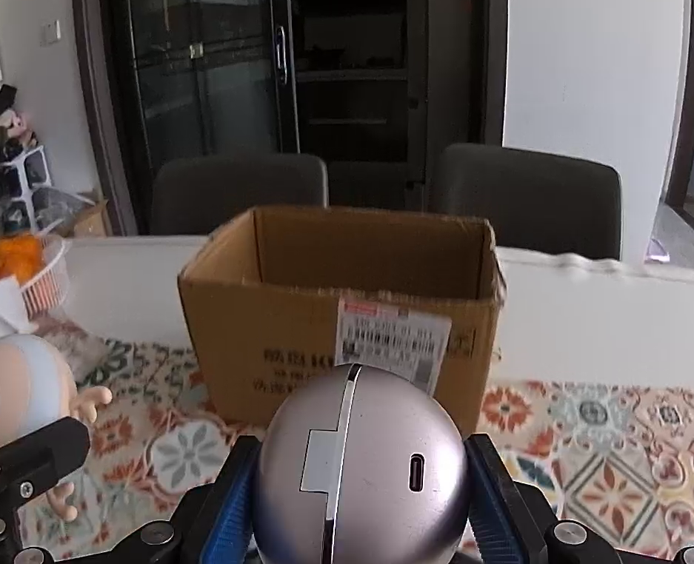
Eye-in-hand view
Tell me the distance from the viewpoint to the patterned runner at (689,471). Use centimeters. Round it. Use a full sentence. The camera is separated from the patterned runner at (689,471) by 31 centimeters.
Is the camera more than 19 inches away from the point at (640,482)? No.
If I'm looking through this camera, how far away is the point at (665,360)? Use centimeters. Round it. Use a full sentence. The point at (665,360) lies at roughly 44 centimeters from the camera.
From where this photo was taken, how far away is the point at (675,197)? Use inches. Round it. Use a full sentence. From the viewpoint of this photo, the point at (675,197) is 119 inches away.
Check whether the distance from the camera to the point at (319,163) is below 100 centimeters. Yes.
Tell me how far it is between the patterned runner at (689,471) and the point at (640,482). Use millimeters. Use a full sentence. Measured point to point, the patterned runner at (689,471) and the point at (640,482) are 62 millimeters apart.
